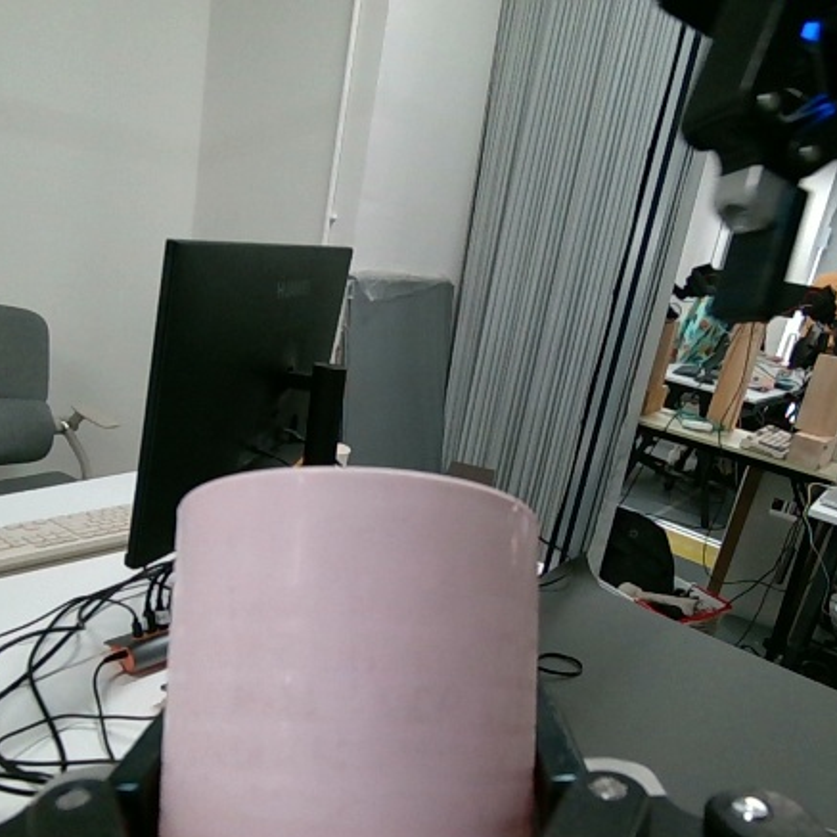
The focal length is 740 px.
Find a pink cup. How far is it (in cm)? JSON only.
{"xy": [349, 732], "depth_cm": 10.4}
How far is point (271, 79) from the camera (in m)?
2.24
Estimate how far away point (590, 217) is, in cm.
227.1
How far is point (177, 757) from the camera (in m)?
0.12
